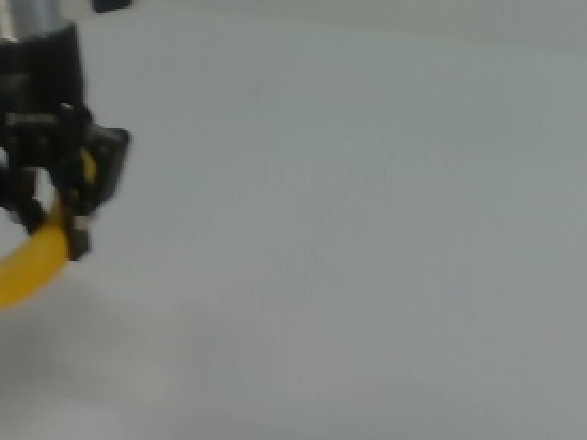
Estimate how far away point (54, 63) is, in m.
0.903
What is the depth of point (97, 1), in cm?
90.7
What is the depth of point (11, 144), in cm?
93.5
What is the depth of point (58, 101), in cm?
90.9
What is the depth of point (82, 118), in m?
0.932
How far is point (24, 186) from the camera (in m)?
0.950
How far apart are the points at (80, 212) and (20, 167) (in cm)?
5.4
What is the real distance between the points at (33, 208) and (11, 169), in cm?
3.8
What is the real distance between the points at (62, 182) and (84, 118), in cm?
4.9
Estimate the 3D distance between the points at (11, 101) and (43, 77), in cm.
2.8
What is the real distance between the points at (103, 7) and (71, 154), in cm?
11.0
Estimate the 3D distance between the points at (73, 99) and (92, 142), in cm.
3.4
